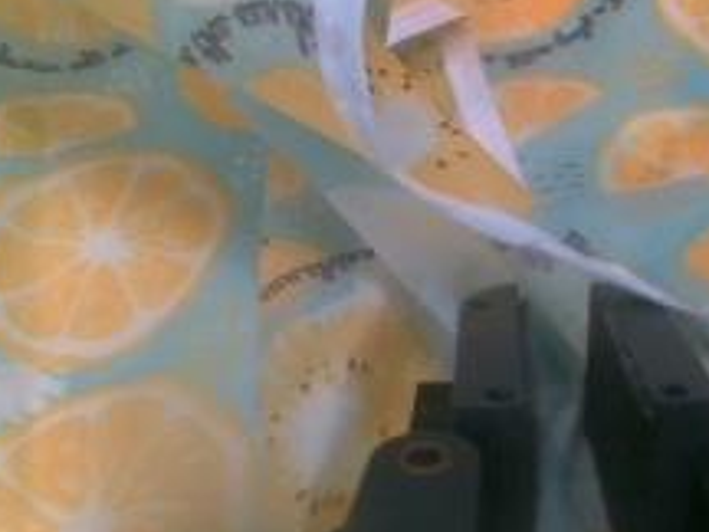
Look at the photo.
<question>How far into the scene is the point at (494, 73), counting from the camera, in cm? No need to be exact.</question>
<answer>Looks like 15 centimeters.</answer>
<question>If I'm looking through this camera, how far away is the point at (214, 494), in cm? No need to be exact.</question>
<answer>The camera is 11 centimeters from the point at (214, 494).</answer>
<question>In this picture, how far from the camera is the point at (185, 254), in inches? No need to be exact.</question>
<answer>5 inches from the camera.</answer>
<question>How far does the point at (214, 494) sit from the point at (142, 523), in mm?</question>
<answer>About 11 millimeters, straight-line.</answer>
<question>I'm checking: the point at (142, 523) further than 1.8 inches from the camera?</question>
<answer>yep</answer>
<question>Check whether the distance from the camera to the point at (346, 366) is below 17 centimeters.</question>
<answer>yep</answer>
